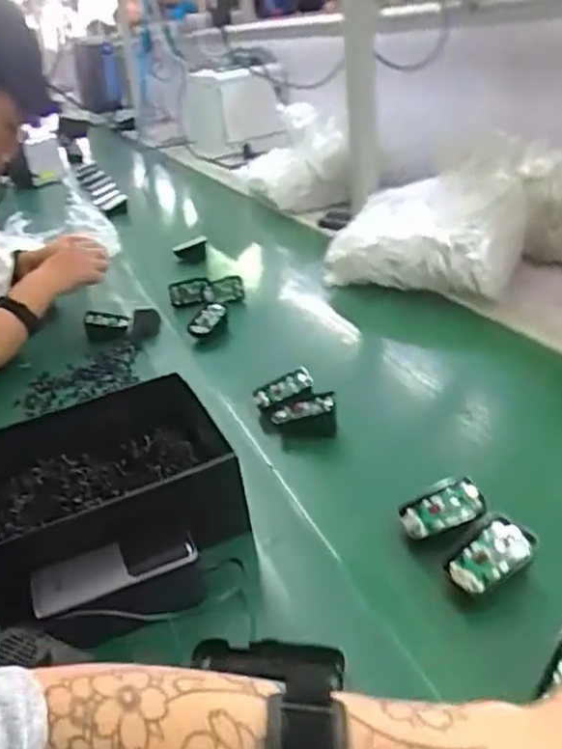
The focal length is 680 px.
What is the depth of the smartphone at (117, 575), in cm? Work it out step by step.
Edge pixels: (30, 598), (193, 542)
True size across the view: about 13.7 cm
Size in pixels = sqrt((193 - 30)^2 + (598 - 542)^2) = 172 px
Distance from the camera = focal length * true size / size in pixels = 680 * 13.7 / 172 = 54.2 cm
